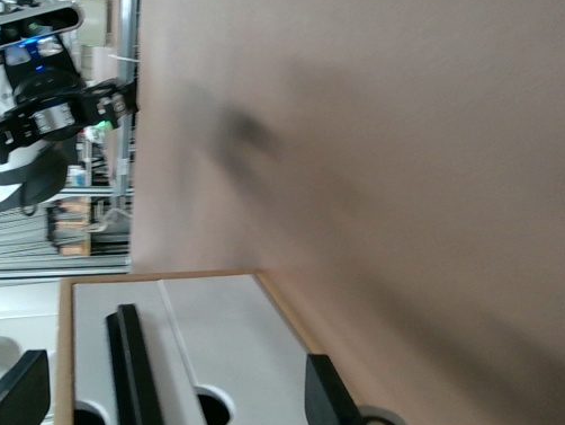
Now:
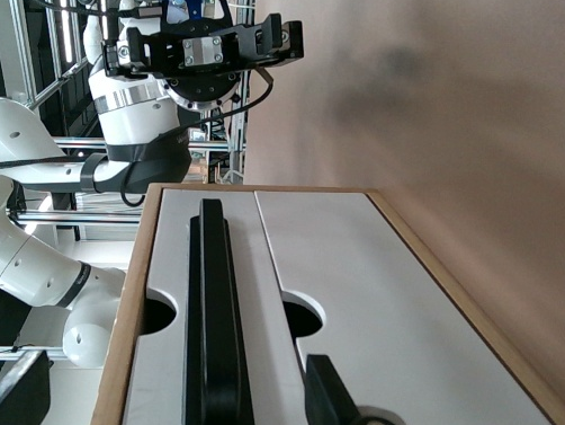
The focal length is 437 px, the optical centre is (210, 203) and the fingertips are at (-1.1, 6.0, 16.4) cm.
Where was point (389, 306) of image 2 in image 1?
[283, 389]
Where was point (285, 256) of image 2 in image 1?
[194, 348]
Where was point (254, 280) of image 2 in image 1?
[171, 377]
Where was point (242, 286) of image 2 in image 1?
[161, 385]
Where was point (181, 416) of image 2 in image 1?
out of view
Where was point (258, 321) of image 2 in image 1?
[179, 420]
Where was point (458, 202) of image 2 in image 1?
[326, 292]
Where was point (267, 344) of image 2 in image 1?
out of view
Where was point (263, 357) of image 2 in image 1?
out of view
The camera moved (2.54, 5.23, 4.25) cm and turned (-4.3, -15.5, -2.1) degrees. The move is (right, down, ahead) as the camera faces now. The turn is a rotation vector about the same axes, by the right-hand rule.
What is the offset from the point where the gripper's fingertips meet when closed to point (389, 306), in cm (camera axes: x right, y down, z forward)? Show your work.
Same point in image 1: (283, 389)
Lens distortion: small
Corrected for the turn = (283, 389) rotated by (4.3, 15.5, 2.1) degrees = (402, 370)
Parallax in y = 370 - 306 = 64 px
Pixels from centre = 370 - 203 = 167 px
Depth = (focal length * move down - pixels from centre * move ahead) / parallax = (437 * 5.23 - 167 * 4.25) / 64 = (2285.51 - 709.75) / 64 = 1575.76 / 64 = 24.6 cm
Right of the camera = (x - centre x) * depth / focal length = (389 - 210) * 24.6 / 437 = 10.1 cm
Down from the camera = (y - centre y) * depth / focal length = (306 - 203) * 24.6 / 437 = 5.8 cm
Offset = (right, down, depth) - fingertips = (10.1, 5.8, 24.6) - (-1.1, 6.0, 16.4) = (11.2, -0.2, 8.2) cm
Is that point where the fingertips would close? no
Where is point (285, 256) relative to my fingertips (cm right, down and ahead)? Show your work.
Same point in image 1: (194, 348)
Lens distortion: small
Corrected for the turn = (194, 348) rotated by (4.3, 15.5, 2.1) degrees = (308, 317)
Parallax in y = 317 - 256 = 61 px
Pixels from centre = 317 - 203 = 114 px
Depth = (focal length * move down - pixels from centre * move ahead) / parallax = (437 * 5.23 - 114 * 4.25) / 61 = (2285.51 - 484.5) / 61 = 1801.01 / 61 = 29.5 cm
Right of the camera = (x - centre x) * depth / focal length = (285 - 210) * 29.5 / 437 = 5.1 cm
Down from the camera = (y - centre y) * depth / focal length = (256 - 203) * 29.5 / 437 = 3.6 cm
Offset = (right, down, depth) - fingertips = (5.1, 3.6, 29.5) - (-1.1, 6.0, 16.4) = (6.2, -2.4, 13.1) cm
Is that point where the fingertips would close? no
